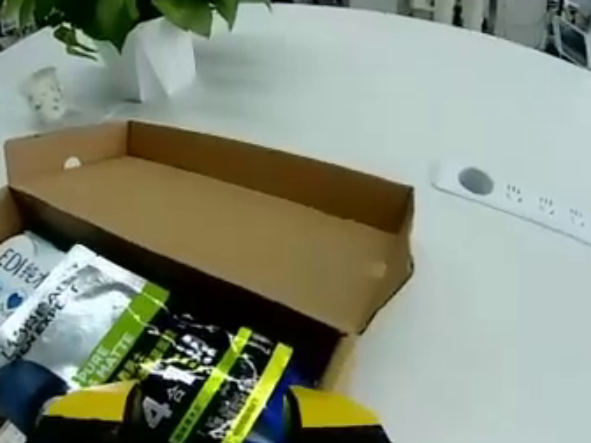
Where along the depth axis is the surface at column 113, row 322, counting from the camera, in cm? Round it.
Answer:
18 centimetres
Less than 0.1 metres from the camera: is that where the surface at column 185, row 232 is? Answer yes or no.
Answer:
No
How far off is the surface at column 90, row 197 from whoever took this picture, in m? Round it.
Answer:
0.24 metres
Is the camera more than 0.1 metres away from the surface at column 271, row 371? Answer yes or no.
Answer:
Yes
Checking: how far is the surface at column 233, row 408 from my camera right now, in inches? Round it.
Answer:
6 inches
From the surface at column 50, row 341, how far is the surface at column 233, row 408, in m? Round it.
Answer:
0.11 metres
